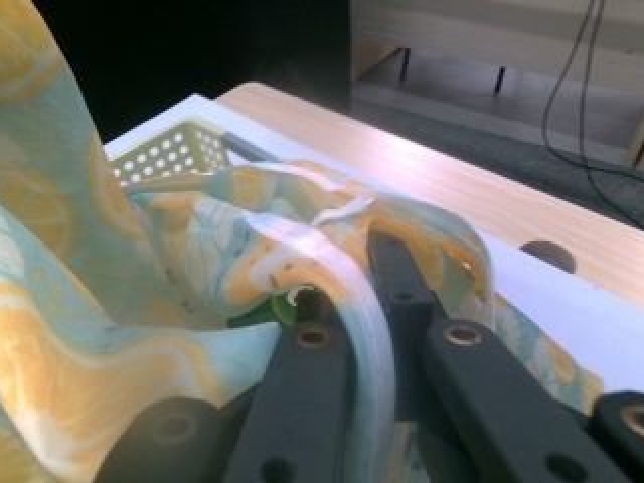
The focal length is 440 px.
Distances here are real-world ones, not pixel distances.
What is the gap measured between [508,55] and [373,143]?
3.883 feet

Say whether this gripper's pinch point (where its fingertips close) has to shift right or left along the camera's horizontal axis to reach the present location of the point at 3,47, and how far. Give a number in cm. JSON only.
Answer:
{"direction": "left", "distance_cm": 8.2}

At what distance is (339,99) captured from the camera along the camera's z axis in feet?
5.235

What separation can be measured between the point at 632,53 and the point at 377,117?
94.9 centimetres

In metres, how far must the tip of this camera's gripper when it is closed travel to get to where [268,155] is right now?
0.307

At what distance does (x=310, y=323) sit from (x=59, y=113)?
0.102 metres

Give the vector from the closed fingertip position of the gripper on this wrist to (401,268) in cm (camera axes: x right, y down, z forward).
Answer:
(0.8, -0.1, -2.2)

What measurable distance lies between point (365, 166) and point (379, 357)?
1.551 ft

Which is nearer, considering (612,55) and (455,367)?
(455,367)

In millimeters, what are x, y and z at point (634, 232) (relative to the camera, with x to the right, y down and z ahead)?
(295, -9, 410)

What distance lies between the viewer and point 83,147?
0.463ft

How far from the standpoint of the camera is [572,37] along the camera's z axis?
4.265 feet

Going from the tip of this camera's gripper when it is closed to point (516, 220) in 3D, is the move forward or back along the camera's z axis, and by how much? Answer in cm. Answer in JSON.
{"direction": "forward", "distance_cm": 32.8}

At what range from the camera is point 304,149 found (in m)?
0.539

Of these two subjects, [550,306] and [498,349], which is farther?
[550,306]

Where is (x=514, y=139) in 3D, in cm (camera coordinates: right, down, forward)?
(73.7, -39.0, 167.2)

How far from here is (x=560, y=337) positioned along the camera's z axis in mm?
325

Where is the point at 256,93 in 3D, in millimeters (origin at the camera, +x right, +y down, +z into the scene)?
(-106, -239, 707)

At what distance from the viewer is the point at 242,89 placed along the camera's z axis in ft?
2.377

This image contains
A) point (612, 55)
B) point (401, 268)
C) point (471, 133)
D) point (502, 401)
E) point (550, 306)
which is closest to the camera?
point (502, 401)

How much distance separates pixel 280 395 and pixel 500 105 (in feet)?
6.619

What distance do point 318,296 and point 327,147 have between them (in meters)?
0.503

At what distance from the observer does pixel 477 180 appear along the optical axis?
1.606 ft

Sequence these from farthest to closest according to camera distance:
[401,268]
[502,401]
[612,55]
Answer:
1. [612,55]
2. [401,268]
3. [502,401]

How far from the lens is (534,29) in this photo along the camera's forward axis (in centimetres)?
135.6

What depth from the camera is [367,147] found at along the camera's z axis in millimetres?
559
